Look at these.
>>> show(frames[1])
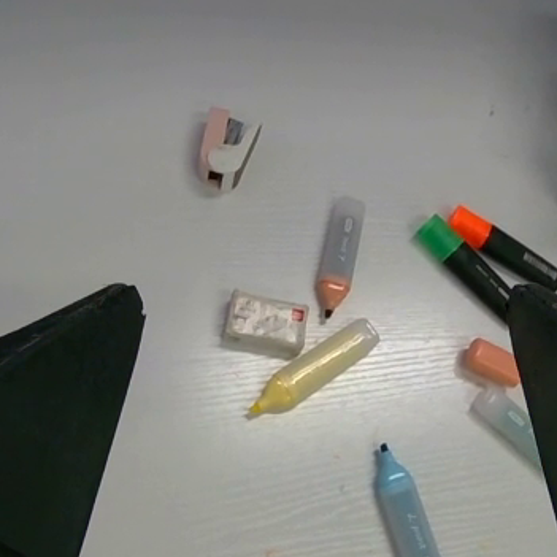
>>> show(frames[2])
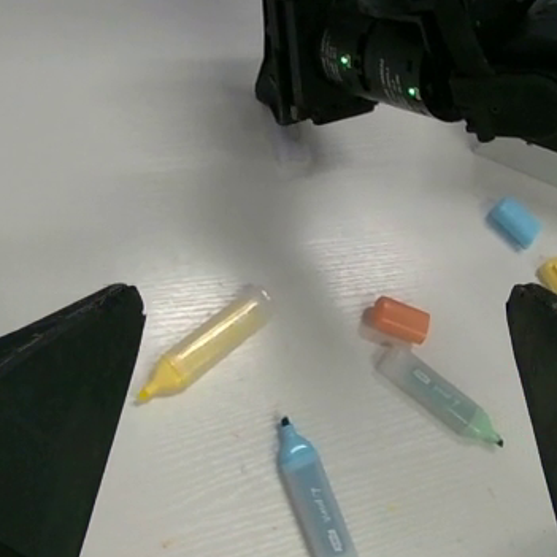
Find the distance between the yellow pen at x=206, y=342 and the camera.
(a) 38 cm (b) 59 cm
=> (a) 38 cm
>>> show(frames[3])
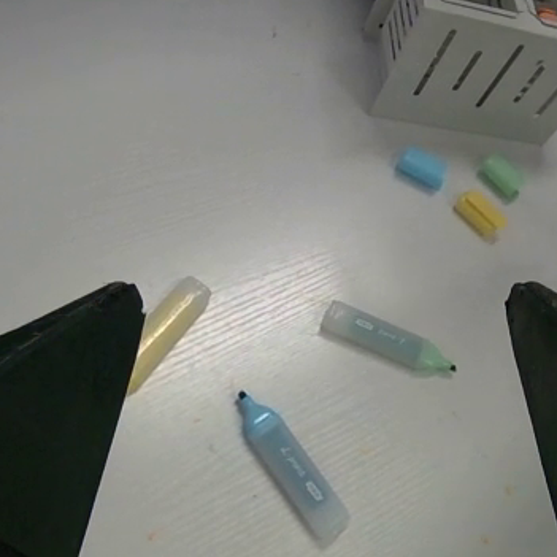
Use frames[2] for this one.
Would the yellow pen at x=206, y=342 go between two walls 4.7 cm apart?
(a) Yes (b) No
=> (a) Yes
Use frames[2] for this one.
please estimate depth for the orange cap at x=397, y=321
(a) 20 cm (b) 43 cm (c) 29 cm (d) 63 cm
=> (b) 43 cm
